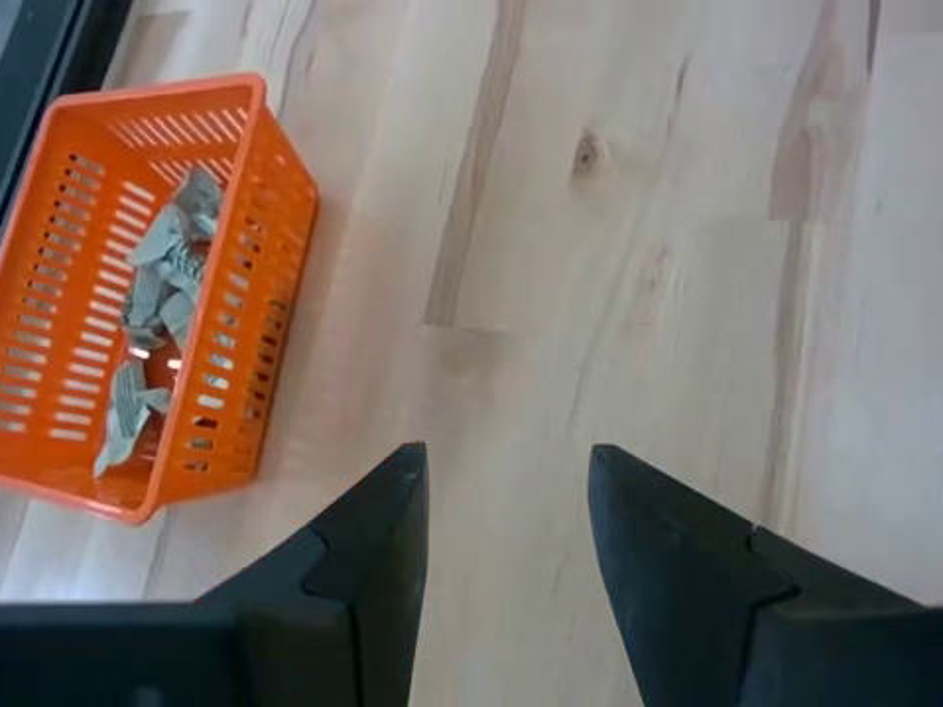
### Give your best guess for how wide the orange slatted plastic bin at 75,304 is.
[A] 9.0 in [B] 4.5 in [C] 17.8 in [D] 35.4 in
[B]

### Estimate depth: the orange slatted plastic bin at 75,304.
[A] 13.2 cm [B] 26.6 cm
[B]

